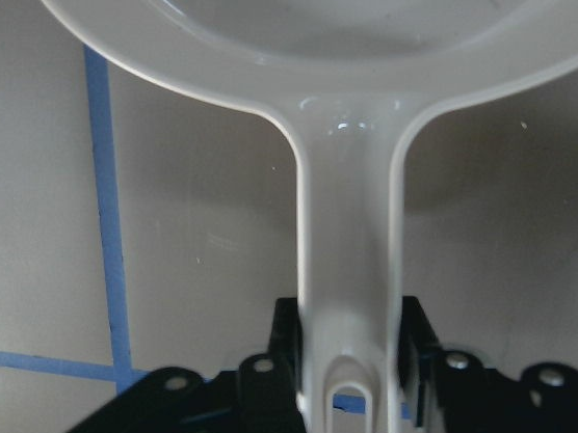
<question>Is the point at 37,258 in excess of 6 in from the lens? Return a boolean.</question>
<answer>true</answer>
<question>is the point at 424,84 closer than 2.6 in to the camera
Return a boolean.</question>
<answer>false</answer>
<question>Estimate the distance between the camera and the point at 377,83.</question>
<answer>6.2 in</answer>
<question>Which is nearest the camera out of the point at 406,101 and the point at 96,238?</question>
<answer>the point at 406,101</answer>
